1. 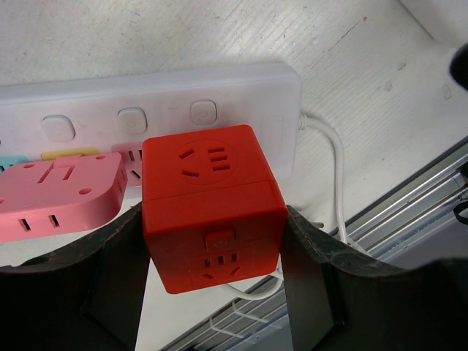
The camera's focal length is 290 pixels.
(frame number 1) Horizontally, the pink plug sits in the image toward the left.
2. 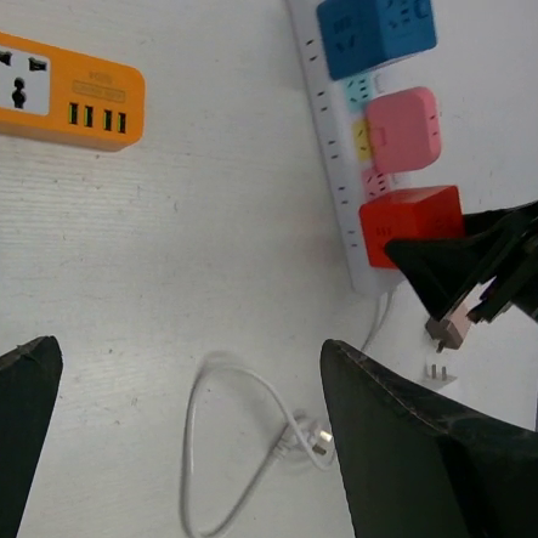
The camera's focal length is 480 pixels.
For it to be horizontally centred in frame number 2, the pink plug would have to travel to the left.
